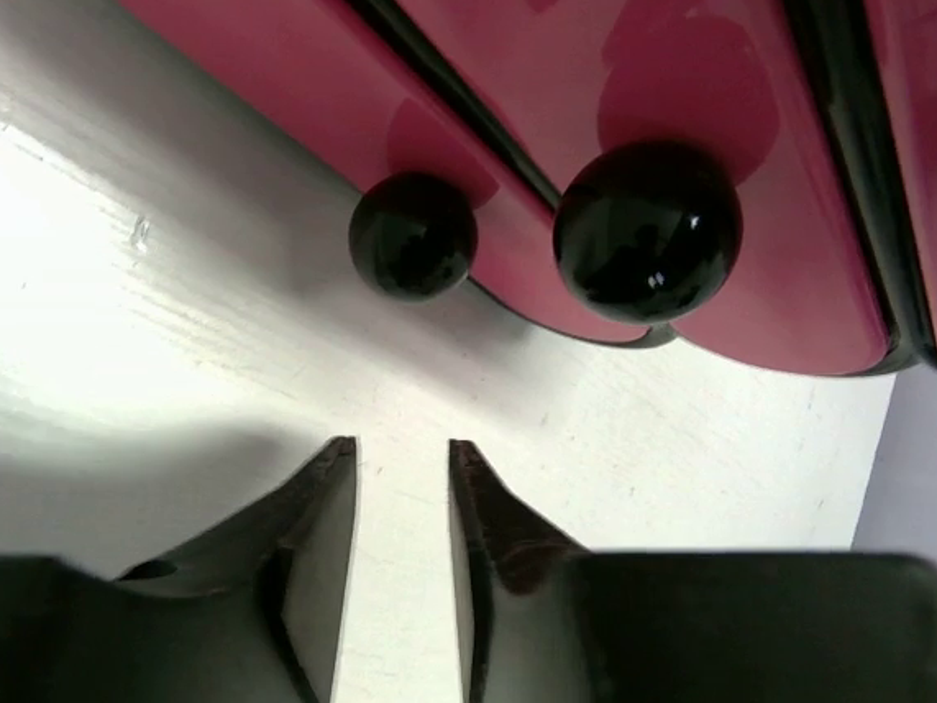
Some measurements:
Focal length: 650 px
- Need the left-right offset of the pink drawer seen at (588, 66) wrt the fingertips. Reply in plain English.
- Taken left-right from the claw, the pink drawer seen at (588, 66) is located 3.0 cm to the right.
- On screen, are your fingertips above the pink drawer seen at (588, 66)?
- No.
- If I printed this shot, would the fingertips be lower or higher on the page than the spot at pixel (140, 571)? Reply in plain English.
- The fingertips are higher in the shot.
